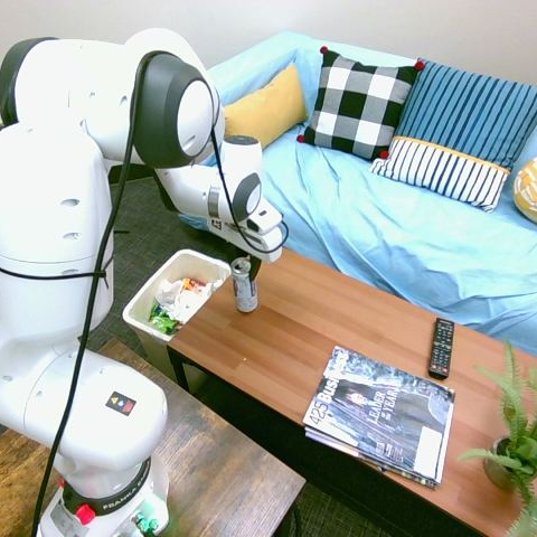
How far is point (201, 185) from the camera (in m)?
0.796
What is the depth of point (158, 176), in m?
0.746
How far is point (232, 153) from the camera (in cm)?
81.6
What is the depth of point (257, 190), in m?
0.829
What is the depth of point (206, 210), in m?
0.811
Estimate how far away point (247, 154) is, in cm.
82.1
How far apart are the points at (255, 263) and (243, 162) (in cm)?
26.6
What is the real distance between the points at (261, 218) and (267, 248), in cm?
6.6
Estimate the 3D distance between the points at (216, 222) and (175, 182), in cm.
23.9
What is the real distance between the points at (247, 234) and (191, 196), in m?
0.194
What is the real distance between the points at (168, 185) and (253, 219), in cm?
19.8
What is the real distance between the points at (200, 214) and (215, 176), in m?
0.077
